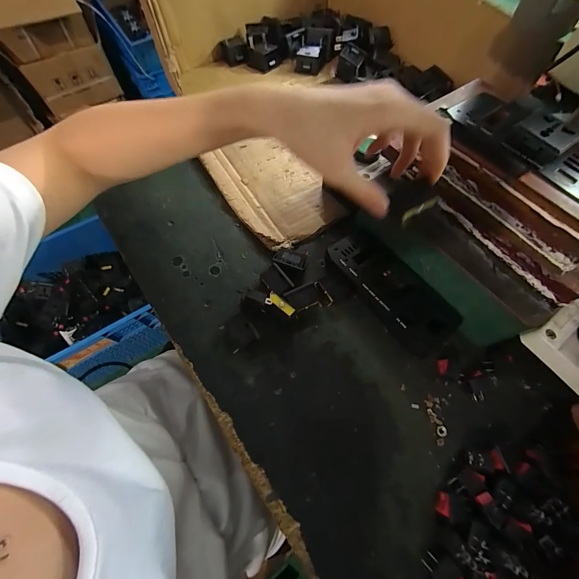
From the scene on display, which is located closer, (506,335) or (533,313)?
(533,313)

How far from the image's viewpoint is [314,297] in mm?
292

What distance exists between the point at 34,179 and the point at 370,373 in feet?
1.108

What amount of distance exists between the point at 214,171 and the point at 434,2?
0.373 metres

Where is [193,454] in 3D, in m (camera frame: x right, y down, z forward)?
(-0.108, 0.185, 0.312)

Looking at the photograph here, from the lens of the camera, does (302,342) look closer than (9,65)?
Yes

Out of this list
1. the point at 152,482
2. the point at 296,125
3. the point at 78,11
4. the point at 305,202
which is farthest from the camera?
the point at 78,11

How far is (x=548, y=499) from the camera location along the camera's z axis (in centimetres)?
21.1

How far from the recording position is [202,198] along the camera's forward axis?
352 mm

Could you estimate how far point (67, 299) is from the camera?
2.744ft

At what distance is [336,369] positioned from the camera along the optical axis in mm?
268

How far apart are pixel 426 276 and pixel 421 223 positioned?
5.3 cm

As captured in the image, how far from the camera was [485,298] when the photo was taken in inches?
9.41

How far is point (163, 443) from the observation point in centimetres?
29.4

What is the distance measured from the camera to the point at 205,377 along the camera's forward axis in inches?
10.36

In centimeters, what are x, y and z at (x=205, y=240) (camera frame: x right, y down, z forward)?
(-10.0, -5.8, 32.8)

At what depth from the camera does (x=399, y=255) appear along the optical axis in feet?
0.944

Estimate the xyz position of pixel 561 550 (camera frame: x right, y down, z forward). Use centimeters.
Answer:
(18.8, 18.1, 19.2)

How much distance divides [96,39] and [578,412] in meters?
1.697

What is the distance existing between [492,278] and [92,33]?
156.5 cm

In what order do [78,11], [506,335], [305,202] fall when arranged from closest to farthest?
1. [506,335]
2. [305,202]
3. [78,11]

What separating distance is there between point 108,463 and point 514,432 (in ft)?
1.082

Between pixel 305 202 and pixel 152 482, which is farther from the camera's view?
pixel 305 202
